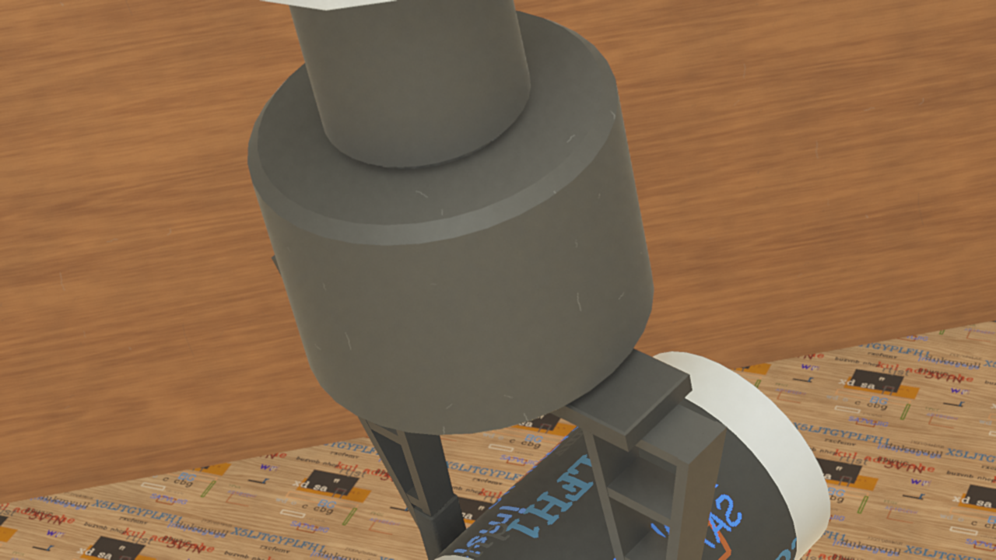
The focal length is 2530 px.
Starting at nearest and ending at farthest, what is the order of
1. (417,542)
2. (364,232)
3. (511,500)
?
(364,232), (511,500), (417,542)

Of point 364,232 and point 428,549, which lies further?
point 428,549

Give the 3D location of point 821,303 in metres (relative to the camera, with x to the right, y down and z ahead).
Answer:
(0.323, 0.024, 2.526)

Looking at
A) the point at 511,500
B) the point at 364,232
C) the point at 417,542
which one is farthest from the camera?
the point at 417,542

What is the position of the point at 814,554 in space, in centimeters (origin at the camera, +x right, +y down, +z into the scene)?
(28.7, 24.9, 229.0)

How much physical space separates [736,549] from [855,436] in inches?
71.05

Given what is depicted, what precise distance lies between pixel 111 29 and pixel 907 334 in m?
0.875

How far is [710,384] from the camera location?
0.670 m

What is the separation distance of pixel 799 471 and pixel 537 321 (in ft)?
0.489

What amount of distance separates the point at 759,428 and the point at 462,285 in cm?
15.8

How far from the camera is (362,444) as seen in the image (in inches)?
98.09

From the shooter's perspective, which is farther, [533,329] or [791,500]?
[791,500]

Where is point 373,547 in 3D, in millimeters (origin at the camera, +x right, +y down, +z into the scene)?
(-116, 249, 2354)

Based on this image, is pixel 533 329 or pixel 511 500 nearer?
pixel 533 329

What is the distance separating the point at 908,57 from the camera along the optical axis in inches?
94.33

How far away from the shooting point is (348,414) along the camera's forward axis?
248.4 centimetres

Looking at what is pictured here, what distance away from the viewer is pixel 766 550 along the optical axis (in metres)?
0.662

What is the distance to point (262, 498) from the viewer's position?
2.431 m

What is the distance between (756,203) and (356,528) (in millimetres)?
497

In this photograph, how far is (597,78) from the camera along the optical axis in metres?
0.549

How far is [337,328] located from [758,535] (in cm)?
15.9

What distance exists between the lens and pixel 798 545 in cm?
67.4

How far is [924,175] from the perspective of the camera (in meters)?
2.469
